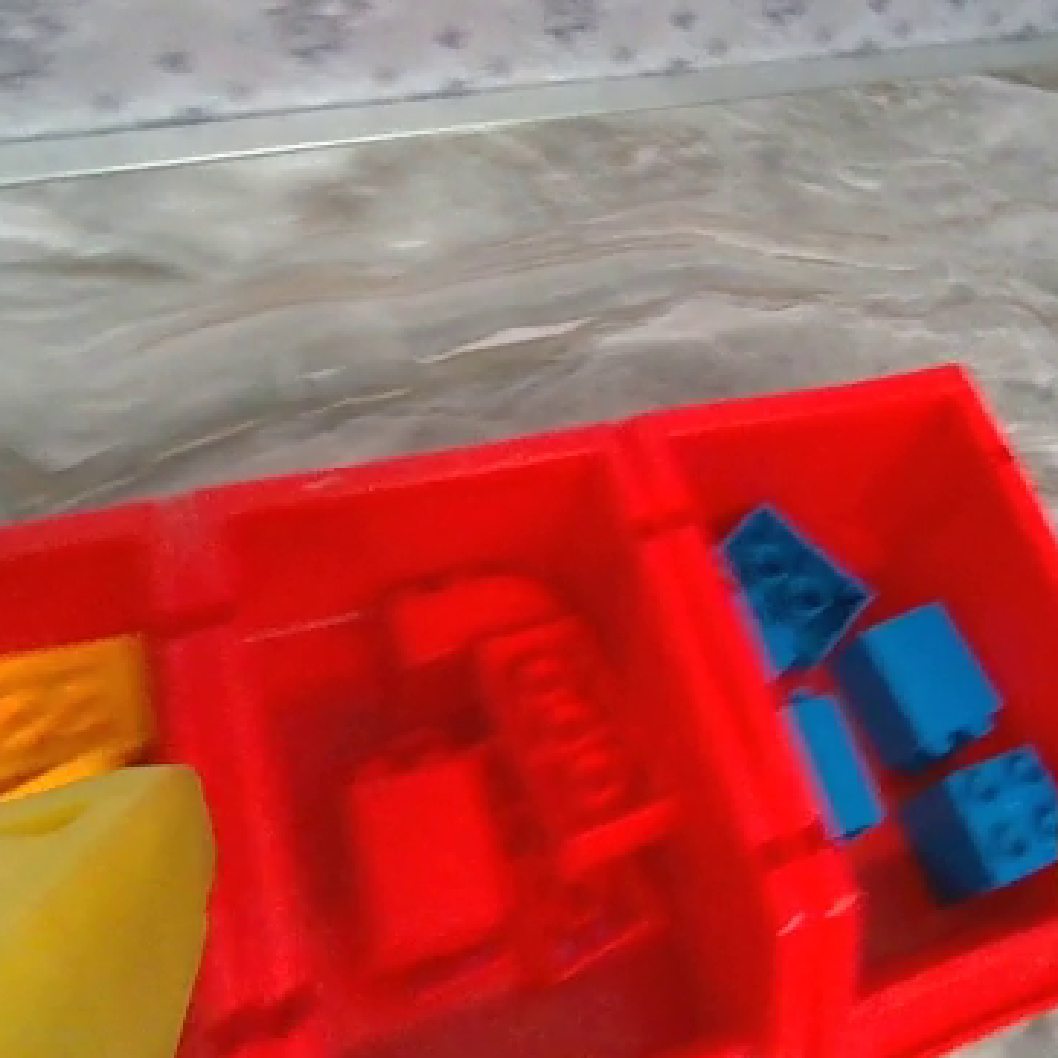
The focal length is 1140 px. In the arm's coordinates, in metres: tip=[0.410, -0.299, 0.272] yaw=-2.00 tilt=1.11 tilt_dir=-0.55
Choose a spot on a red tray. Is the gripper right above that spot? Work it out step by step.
Red tray: pixel (806, 408)
Going straight down, the gripper lands: below the picture
Gap right in the picture ~ 0.095 m
Gap up in the picture ~ 0.179 m
Picture right, in the arm's axes = (cos(yaw), sin(yaw)) = (cos(-2.00), sin(-2.00)) = (-0.416, -0.909)
Picture up, in the arm's axes = (-sin(yaw), cos(yaw)) = (0.909, -0.416)
Move = gap right * picture right + gap up * picture up = 0.095 * (-0.416, -0.909) + 0.179 * (0.909, -0.416) = (0.123, -0.161) m
New position = tip + move = (0.410, -0.299) + (0.123, -0.161) = (0.533, -0.460) m
Length of the move = sqrt(0.123**2 + (-0.161)**2) = 0.203 m
Lined up (within 0.02 m)? 0.203 >= 0.02, so no
